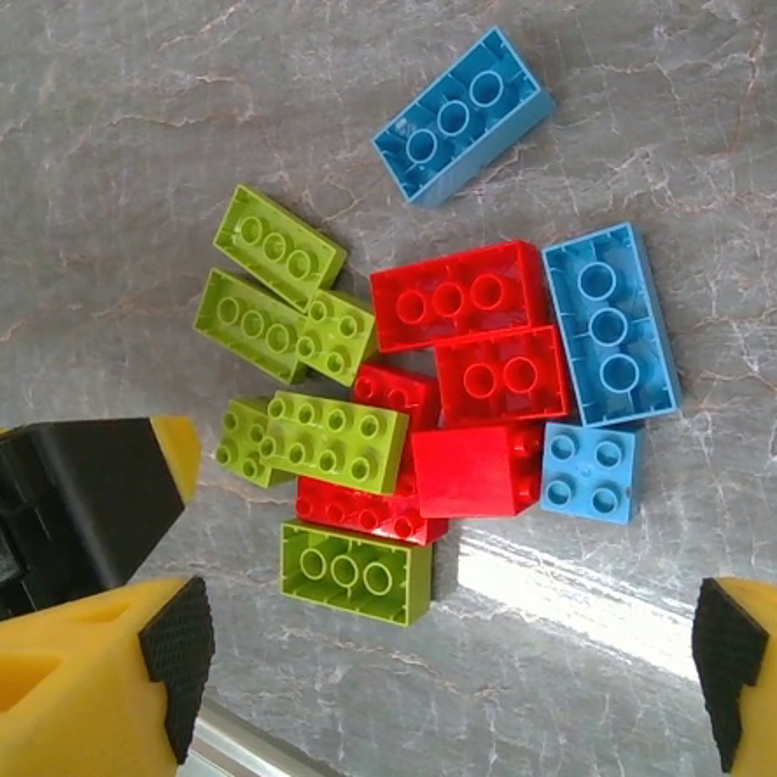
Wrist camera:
which one's farther from the fingertips, the blue lego located at (485, 102) or the small red studded plastic brick located at (489, 287)? Answer in JSON.
Answer:
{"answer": "blue lego"}
Based on the image, should the gripper go right or left to line up with the blue brick located at (602, 287)? Answer in JSON.
Answer:
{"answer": "right"}
The blue lego located at (485, 102) doesn't move. Which direction in the frame, up or down, does the blue brick located at (602, 287) have to travel to reach it? Answer in JSON.
Answer:
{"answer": "up"}
